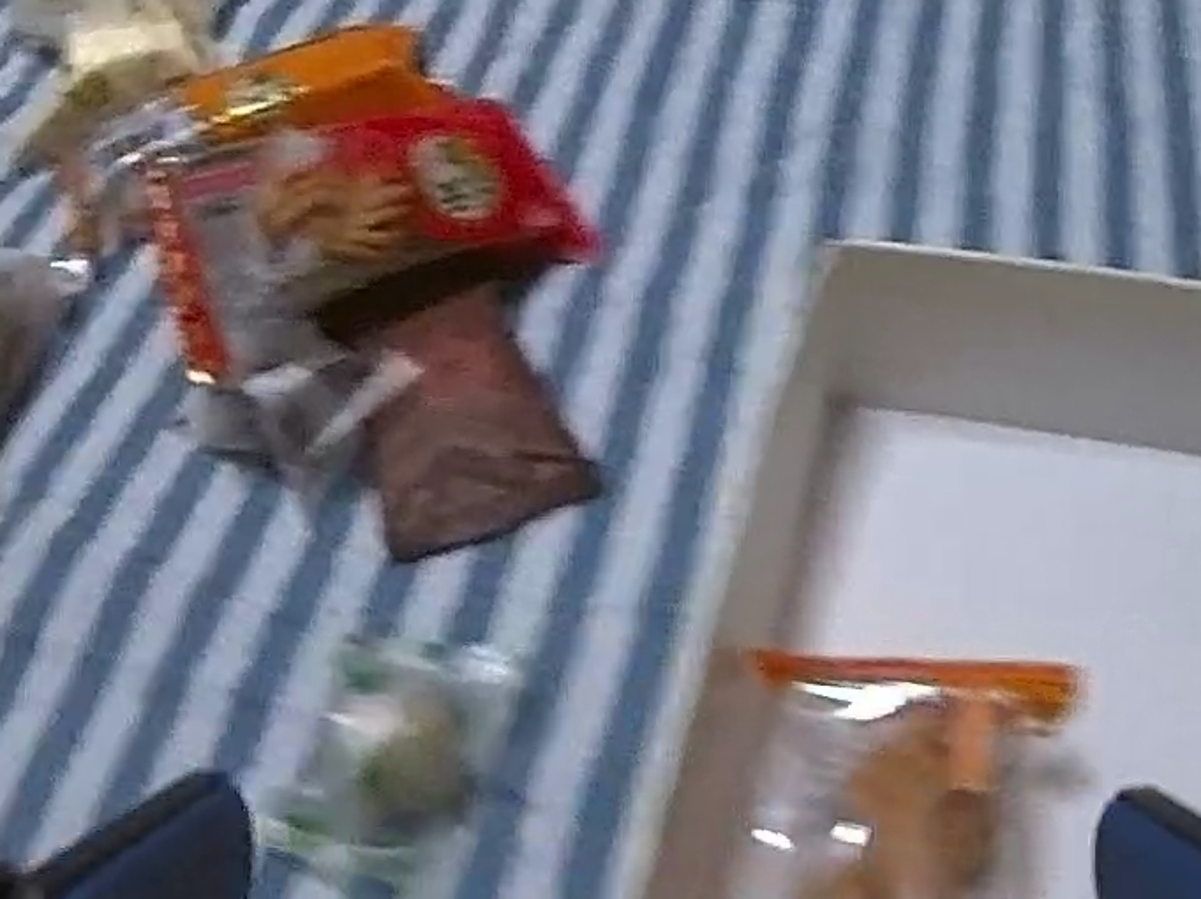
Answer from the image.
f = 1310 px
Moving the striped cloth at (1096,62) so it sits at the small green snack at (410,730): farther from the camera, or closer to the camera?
closer

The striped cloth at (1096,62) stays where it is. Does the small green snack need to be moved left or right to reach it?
right

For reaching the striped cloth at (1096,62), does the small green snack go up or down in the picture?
up

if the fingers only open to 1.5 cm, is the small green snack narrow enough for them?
no

